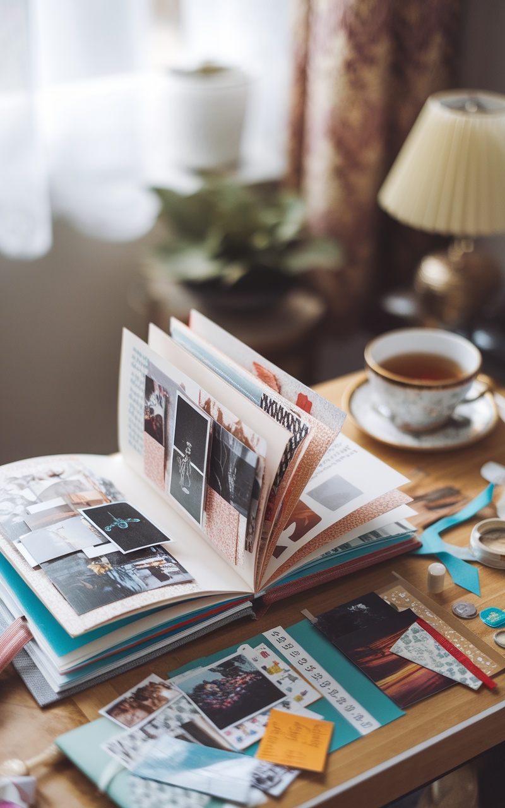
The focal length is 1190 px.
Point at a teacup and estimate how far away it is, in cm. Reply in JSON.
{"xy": [421, 375], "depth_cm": 114.0}
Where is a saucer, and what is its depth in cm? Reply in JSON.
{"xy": [432, 441], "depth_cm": 110.7}
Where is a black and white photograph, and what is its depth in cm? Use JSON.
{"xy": [113, 576], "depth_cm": 88.3}
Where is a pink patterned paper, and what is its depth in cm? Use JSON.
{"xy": [345, 527], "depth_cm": 94.1}
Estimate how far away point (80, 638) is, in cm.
86.1
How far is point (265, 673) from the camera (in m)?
0.867
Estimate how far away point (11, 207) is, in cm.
153.1
